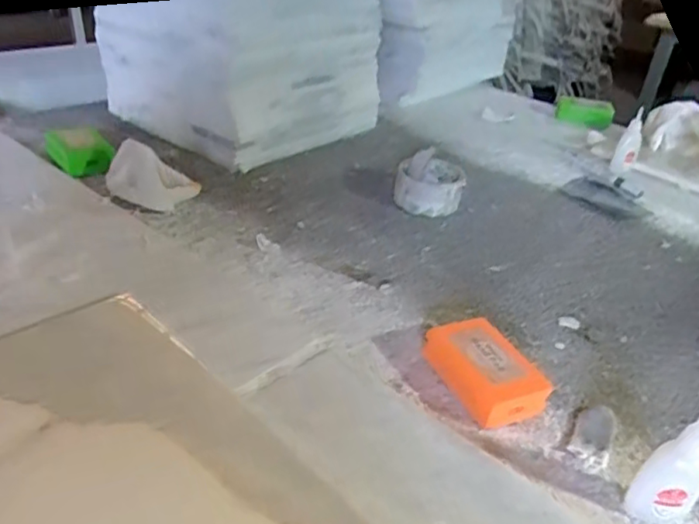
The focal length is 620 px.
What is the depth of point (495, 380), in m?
0.494
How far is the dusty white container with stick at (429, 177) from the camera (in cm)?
77.2
